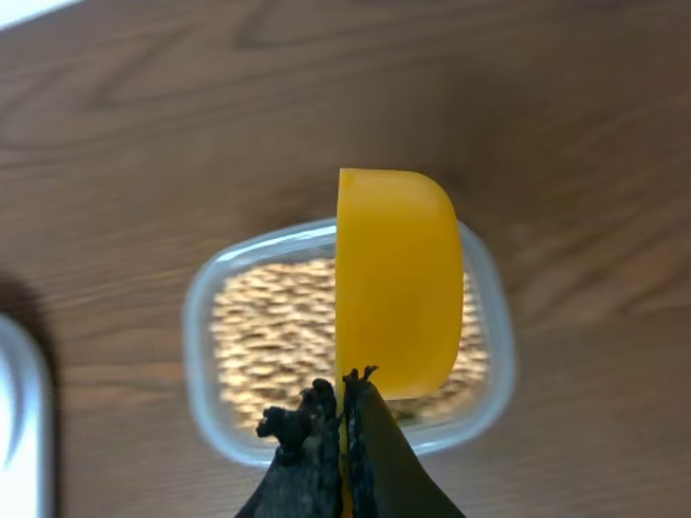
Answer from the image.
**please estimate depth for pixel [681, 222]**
Approximately 28 centimeters.

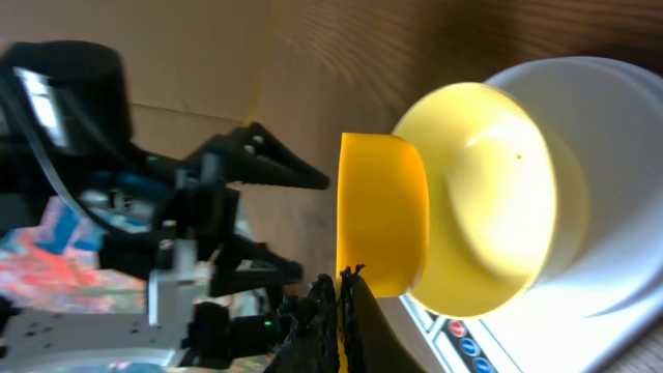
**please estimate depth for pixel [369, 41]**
Approximately 41 centimeters.

